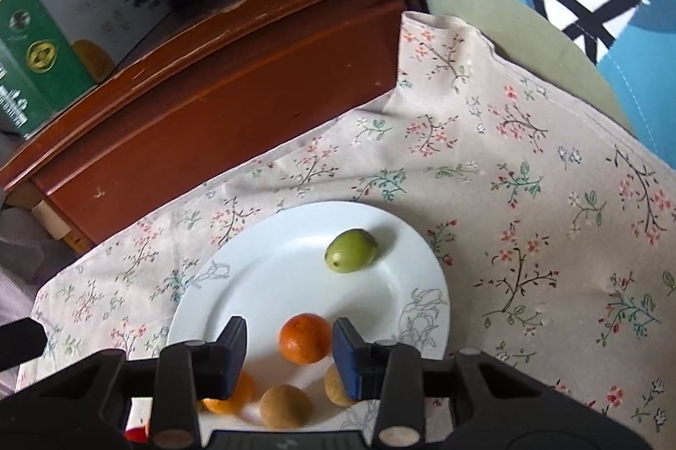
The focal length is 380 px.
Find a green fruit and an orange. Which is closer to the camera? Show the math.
Green fruit: at (352, 251), depth ≈ 25.3 cm
Orange: at (306, 335), depth ≈ 21.9 cm
Comparison: 21.9 < 25.3
Answer: orange
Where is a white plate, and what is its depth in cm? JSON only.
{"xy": [269, 274], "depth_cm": 29.7}
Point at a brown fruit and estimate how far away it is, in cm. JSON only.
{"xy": [286, 407], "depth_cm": 19.8}
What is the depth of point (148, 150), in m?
0.366
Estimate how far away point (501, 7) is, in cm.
19.3
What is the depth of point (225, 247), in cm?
32.3
